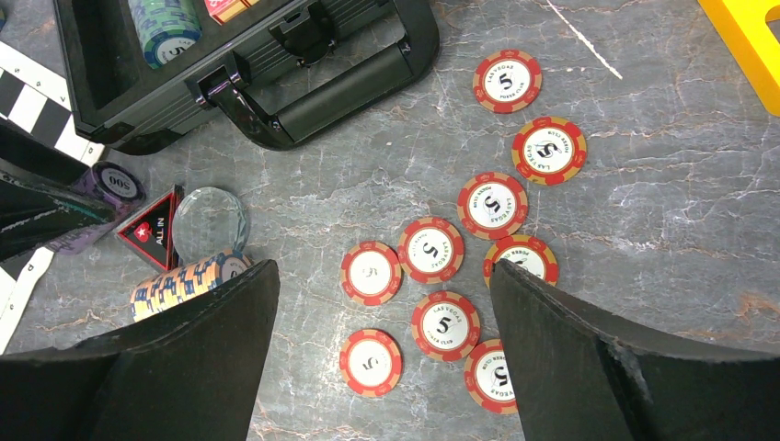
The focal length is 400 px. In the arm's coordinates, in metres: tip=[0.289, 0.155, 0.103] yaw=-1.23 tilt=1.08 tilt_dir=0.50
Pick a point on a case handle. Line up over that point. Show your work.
Case handle: at (396, 66)
Spot straight below the gripper: (429, 274)
Offset right in the image ≈ -0.013 m
Offset up in the image ≈ 0.124 m
Image right, in the arm's axes = (cos(yaw), sin(yaw)) = (cos(-1.23), sin(-1.23)) = (0.334, -0.942)
Image up, in the arm's axes = (-sin(yaw), cos(yaw)) = (0.942, 0.334)
Move = offset right × image right + offset up × image up = -0.013 × (0.334, -0.942) + 0.124 × (0.942, 0.334) = (0.112, 0.054) m
New position = tip + move = (0.289, 0.155) + (0.112, 0.054) = (0.401, 0.209) m
Length of the move = √(0.112² + 0.054²) = 0.124 m
Lined up before the move (within 0.02 m)? 0.124 ≥ 0.02, so no
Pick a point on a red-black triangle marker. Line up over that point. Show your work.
Red-black triangle marker: at (144, 234)
Spot straight below the gripper: (429, 274)
Offset right in the image ≈ -0.215 m
Offset up in the image ≈ 0.032 m
Image right, in the arm's axes = (cos(yaw), sin(yaw)) = (cos(-1.23), sin(-1.23)) = (0.334, -0.942)
Image up, in the arm's axes = (-sin(yaw), cos(yaw)) = (0.942, 0.334)
Move = offset right × image right + offset up × image up = -0.215 × (0.334, -0.942) + 0.032 × (0.942, 0.334) = (-0.042, 0.213) m
New position = tip + move = (0.289, 0.155) + (-0.042, 0.213) = (0.247, 0.368) m
Length of the move = √((-0.042)² + 0.213²) = 0.217 m
Lined up before the move (within 0.02 m)? 0.217 ≥ 0.02, so no
